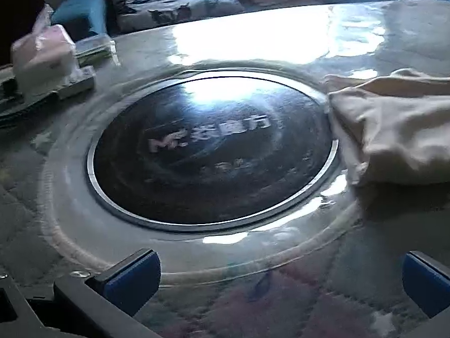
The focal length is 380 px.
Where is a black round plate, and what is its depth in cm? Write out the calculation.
Pixel: (210, 151)
Edge pixels: (88, 175), (329, 128)
Span in pixels = √((329 - 88)² + (175 - 128)²) = 246 px
True span ≈ 22.3 cm
Depth = focal length · true span / span in pixels = 380 · 22.3 / 246 = 34.4 cm
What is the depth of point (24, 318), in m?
0.063
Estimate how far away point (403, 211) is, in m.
0.263
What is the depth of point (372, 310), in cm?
20.2
